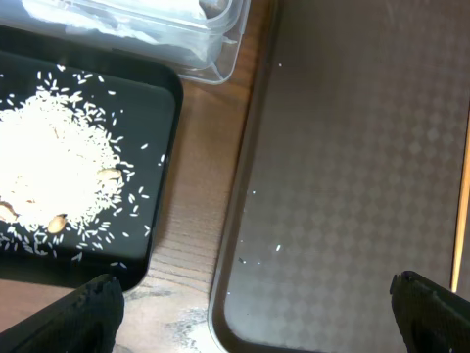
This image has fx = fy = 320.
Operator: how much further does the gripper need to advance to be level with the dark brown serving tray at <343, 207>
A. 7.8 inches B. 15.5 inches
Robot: A. 7.8 inches
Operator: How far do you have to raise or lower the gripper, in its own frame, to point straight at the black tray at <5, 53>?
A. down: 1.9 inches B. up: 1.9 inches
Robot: B. up: 1.9 inches
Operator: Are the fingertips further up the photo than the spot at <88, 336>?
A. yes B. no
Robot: A. yes
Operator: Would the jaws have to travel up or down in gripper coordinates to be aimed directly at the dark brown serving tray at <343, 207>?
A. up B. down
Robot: B. down
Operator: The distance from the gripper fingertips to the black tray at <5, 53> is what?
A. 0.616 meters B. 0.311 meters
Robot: B. 0.311 meters
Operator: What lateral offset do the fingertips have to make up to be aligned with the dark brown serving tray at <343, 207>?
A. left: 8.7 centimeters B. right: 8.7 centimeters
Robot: B. right: 8.7 centimeters
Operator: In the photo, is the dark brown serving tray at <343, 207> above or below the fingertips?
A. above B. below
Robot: A. above
